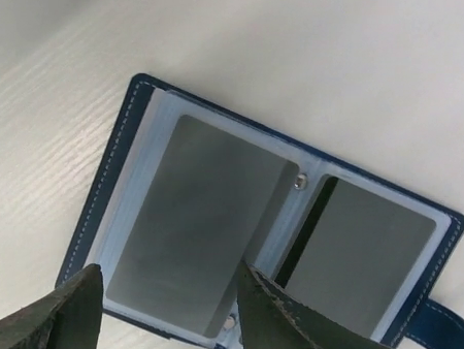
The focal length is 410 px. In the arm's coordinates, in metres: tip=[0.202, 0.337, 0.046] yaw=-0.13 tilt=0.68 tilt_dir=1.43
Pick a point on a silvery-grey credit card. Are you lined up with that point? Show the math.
Silvery-grey credit card: at (196, 224)
Where the gripper would land if lowered vertically: (170, 251)
Error right in the picture ≈ 0.011 m
Error up in the picture ≈ 0.013 m
Picture right, in the arm's axes = (cos(yaw), sin(yaw)) = (cos(-0.13), sin(-0.13)) = (0.992, -0.130)
Picture up, in the arm's axes = (-sin(yaw), cos(yaw)) = (0.130, 0.992)
Move = error right · picture right + error up · picture up = 0.011 · (0.992, -0.130) + 0.013 · (0.130, 0.992) = (0.013, 0.011) m
Target = tip + move = (0.202, 0.337) + (0.013, 0.011) = (0.215, 0.348) m
Distance to move = √(0.013² + 0.011²) = 0.017 m
Lined up (within 0.02 m)? 0.017 < 0.02, so yes
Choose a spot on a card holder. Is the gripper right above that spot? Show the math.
Card holder: at (160, 120)
Where the gripper would land if lowered vertically: (170, 251)
Error right in the picture ≈ -0.004 m
Error up in the picture ≈ 0.056 m
Picture right, in the arm's axes = (cos(yaw), sin(yaw)) = (cos(-0.13), sin(-0.13)) = (0.992, -0.130)
Picture up, in the arm's axes = (-sin(yaw), cos(yaw)) = (0.130, 0.992)
Move = error right · picture right + error up · picture up = -0.004 · (0.992, -0.130) + 0.056 · (0.130, 0.992) = (0.003, 0.056) m
Target = tip + move = (0.202, 0.337) + (0.003, 0.056) = (0.205, 0.393) m
Distance to move = √(0.003² + 0.056²) = 0.056 m
Lined up (within 0.02 m)? 0.056 ≥ 0.02, so no
